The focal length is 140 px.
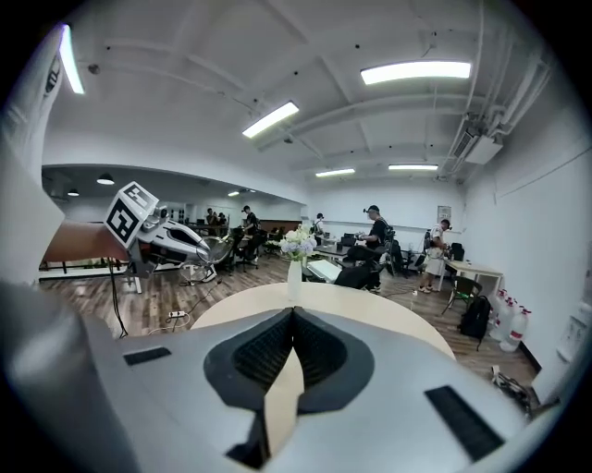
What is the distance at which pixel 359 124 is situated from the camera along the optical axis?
2.231 metres

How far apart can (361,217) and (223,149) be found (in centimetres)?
439.9

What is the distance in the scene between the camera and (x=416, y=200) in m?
3.281

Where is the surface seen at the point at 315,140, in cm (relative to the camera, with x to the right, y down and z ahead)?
(47.8, -246.4, 306.2)

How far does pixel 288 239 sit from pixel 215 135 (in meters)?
3.501

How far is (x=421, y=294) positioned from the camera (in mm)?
2146

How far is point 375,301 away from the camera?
2.295 feet

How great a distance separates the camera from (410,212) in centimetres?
342.8

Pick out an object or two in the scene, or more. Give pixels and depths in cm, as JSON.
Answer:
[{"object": "vase", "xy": [294, 263], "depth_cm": 67.9}]

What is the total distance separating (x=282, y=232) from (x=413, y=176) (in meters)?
4.465

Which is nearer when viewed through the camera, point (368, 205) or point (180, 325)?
point (180, 325)

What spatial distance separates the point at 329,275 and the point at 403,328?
90.0cm

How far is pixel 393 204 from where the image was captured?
12.134 feet

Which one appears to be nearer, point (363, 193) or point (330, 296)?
point (330, 296)

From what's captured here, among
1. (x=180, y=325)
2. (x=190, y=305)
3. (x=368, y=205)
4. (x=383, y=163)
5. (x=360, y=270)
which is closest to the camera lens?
(x=360, y=270)

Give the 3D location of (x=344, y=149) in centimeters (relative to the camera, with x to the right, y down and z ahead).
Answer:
(127.3, -240.1, 324.3)

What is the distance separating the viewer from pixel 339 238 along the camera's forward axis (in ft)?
15.740

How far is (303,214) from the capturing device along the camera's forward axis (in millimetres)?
5345
